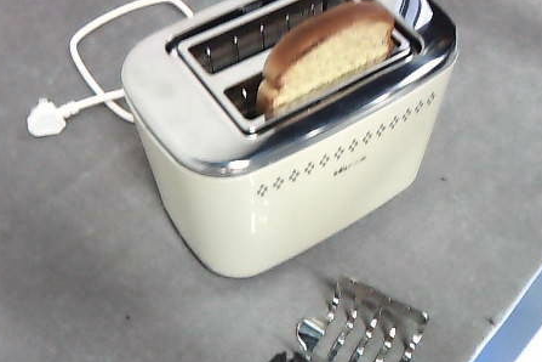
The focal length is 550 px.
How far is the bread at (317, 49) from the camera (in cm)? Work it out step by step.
Actual size ≈ 4.6 cm
Edges: (304, 22), (334, 82)
Size in the image = sqrt((334 - 304)^2 + (82 - 22)^2) = 67 px
Depth = focal length * actual size / size in the image = 550 * 4.6 / 67 = 37.8 cm
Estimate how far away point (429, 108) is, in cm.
44.9
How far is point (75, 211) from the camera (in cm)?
55.7
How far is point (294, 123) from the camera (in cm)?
37.5
